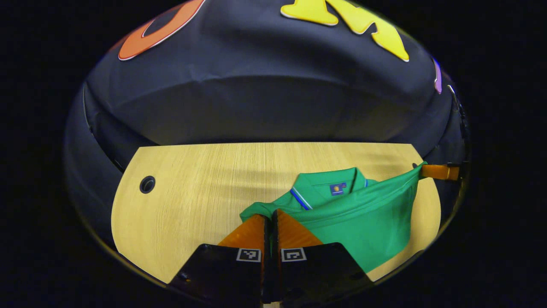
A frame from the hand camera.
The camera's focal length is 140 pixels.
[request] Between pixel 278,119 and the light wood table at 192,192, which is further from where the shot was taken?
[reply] pixel 278,119
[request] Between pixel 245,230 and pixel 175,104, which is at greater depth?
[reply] pixel 175,104
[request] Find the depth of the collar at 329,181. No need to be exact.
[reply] ~26 cm
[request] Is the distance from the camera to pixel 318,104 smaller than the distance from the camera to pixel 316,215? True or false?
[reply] false
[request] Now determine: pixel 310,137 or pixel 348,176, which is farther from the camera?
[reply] pixel 310,137
